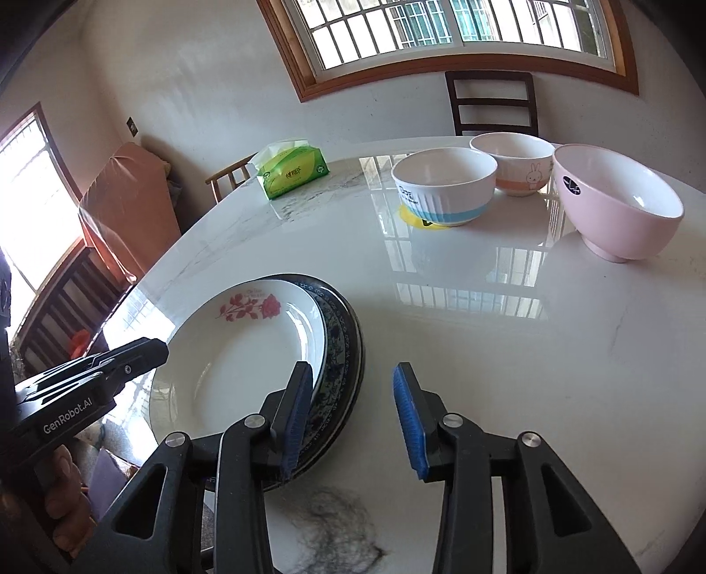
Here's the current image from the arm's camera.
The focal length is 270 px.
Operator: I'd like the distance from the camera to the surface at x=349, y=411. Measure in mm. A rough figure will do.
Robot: Approximately 161 millimeters
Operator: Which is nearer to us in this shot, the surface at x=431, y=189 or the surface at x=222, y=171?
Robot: The surface at x=431, y=189
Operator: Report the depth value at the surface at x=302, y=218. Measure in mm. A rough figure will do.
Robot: Approximately 399 millimeters
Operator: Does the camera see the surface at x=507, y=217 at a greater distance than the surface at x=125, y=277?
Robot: No
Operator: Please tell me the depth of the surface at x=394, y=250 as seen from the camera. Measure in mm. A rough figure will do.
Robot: Approximately 278 millimeters
